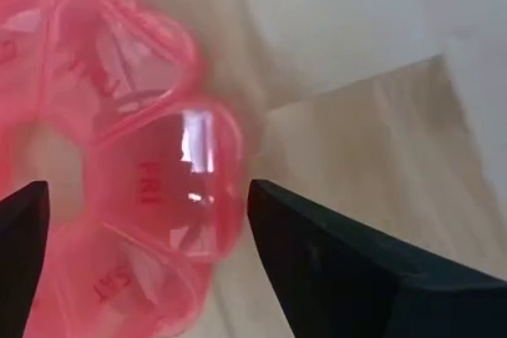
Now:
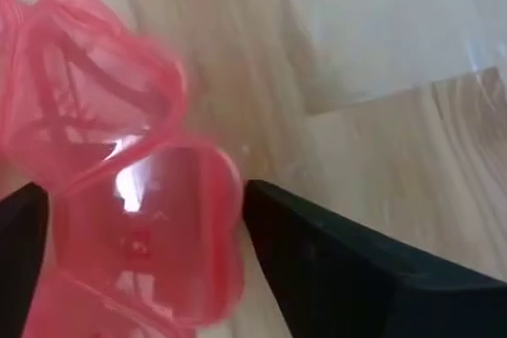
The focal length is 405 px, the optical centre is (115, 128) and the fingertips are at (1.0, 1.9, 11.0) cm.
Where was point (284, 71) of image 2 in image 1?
[250, 73]
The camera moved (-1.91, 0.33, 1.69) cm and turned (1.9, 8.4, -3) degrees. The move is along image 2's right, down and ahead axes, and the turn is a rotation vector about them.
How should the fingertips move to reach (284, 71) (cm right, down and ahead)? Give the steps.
In image 1: (250, 73)
Lens distortion: small
Without the rotation = (250, 73) rotated by (-1.9, -8.4, 3) degrees = (189, 94)
Parallax in x = 189 - 284 = -95 px
Pixels from centre = 189 - 115 = 74 px
Depth = (focal length × move right - pixels from centre × move ahead) / parallax = (405 × (-1.91) - 74 × 1.69) / (-95) = (-773.55 - 125.06) / (-95) = -898.61 / (-95) = 9.5 cm
Right of the camera = (x - centre x) × depth / focal length = (284 - 115) × 9.5 / 405 = 4.0 cm
Down from the camera = (y - centre y) × depth / focal length = (71 - 128) × 9.5 / 405 = -1.3 cm
Offset = (right, down, depth) - fingertips = (4.0, -1.3, 9.5) - (1.0, 1.9, 11.0) = (3.0, -3.2, -1.5) cm
Would closing now pinch that exact spot? no
